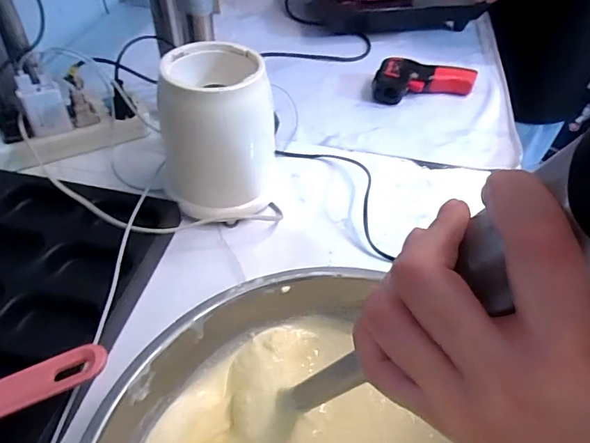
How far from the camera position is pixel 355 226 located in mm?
542

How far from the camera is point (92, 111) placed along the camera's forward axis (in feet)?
2.018

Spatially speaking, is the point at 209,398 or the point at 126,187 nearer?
the point at 209,398

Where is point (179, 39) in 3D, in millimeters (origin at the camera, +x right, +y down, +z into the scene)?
(-154, -243, 607)

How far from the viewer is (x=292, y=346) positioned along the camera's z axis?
13.84 inches

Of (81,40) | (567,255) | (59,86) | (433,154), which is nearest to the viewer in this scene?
(567,255)

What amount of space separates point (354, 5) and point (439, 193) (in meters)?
0.479

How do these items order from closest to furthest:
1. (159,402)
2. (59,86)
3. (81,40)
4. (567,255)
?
(567,255), (159,402), (59,86), (81,40)

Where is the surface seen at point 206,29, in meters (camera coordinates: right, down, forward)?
(-0.106, -0.231, 0.547)

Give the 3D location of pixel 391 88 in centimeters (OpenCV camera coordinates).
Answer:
(15.3, -21.1, 72.3)

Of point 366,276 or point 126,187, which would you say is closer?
point 366,276

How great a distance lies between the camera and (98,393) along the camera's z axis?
15.40 inches

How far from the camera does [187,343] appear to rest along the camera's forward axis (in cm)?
33.3

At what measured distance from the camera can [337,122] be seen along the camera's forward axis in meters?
0.700

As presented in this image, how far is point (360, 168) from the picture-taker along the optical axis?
0.607 m

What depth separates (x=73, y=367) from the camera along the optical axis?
35.1 cm

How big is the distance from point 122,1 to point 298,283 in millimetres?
874

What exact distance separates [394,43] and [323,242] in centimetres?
54.9

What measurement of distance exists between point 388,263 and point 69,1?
77.7 centimetres

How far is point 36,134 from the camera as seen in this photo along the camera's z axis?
22.64 inches

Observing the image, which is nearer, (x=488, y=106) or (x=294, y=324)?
(x=294, y=324)

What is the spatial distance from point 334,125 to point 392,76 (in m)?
0.133

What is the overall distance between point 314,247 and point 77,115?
1.182 feet
